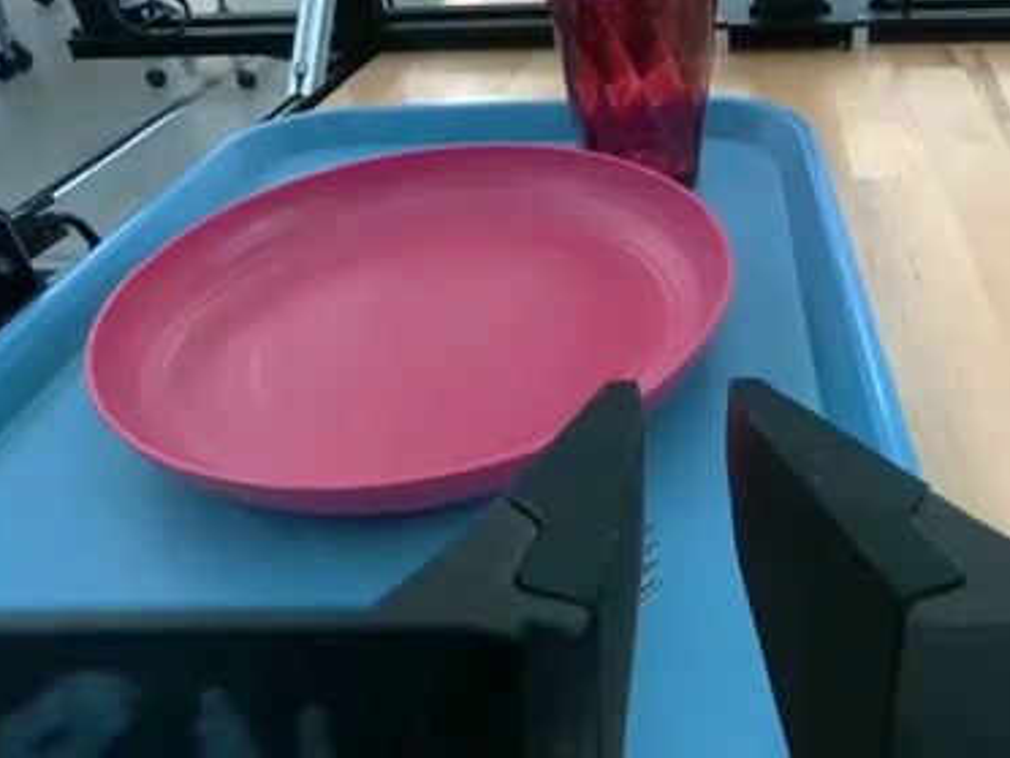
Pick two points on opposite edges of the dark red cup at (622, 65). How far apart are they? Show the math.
True size ≈ 7.3 cm
Edges: (563, 61), (709, 72)
Size in the image = sqrt((709 - 563)^2 + (72 - 61)^2) = 146 px
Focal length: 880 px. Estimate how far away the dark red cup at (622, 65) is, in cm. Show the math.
Depth = focal length * true size / size in the image = 880 * 7.3 / 146 = 44.0 cm
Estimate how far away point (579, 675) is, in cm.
4.6
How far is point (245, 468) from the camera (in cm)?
30.3
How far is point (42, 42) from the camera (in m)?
3.638
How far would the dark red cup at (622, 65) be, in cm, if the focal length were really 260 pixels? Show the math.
Depth = focal length * true size / size in the image = 260 * 7.3 / 146 = 13.0 cm
